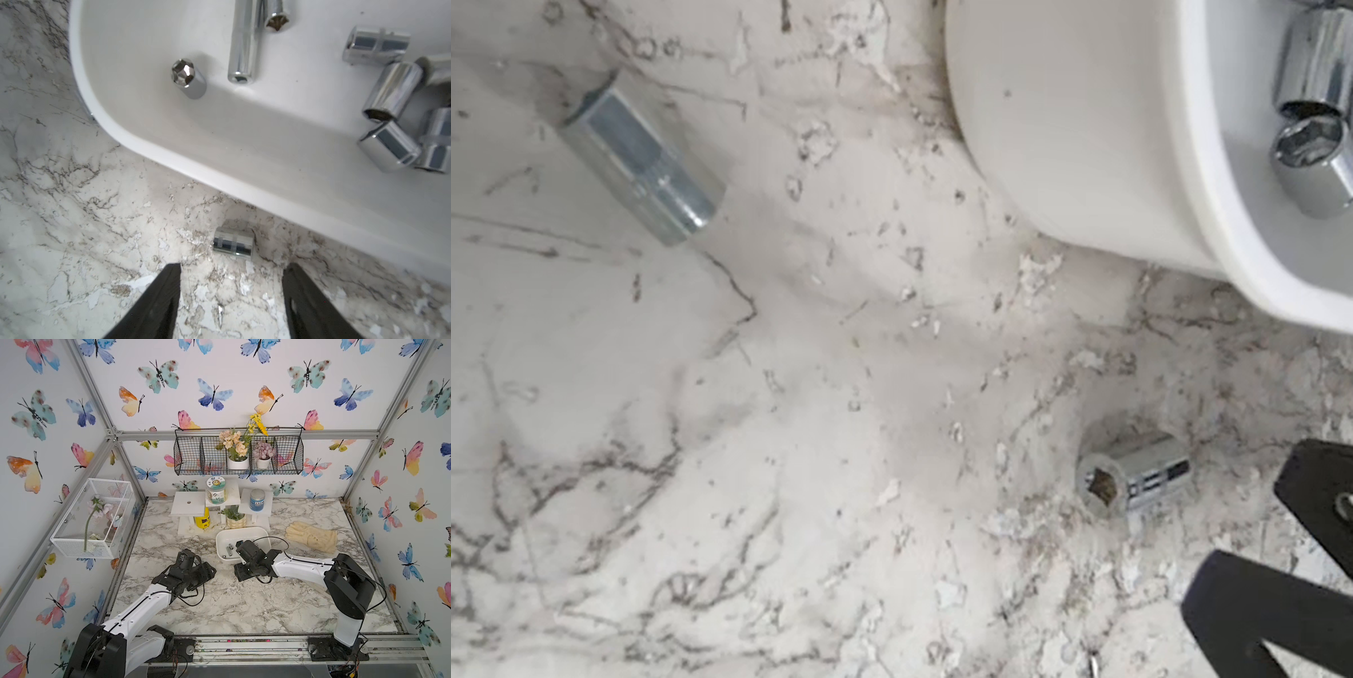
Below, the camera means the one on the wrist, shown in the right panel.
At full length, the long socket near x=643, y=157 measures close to 0.03 metres.
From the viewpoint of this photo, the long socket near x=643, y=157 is 0.13 metres away.
